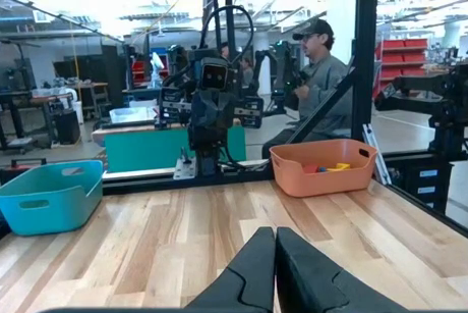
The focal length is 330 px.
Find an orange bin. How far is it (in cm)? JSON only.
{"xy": [319, 178], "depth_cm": 64.1}
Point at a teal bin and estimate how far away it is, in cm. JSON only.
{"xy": [47, 199], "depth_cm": 53.4}
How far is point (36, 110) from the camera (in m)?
4.437
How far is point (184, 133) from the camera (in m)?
1.648
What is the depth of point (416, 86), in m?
0.792
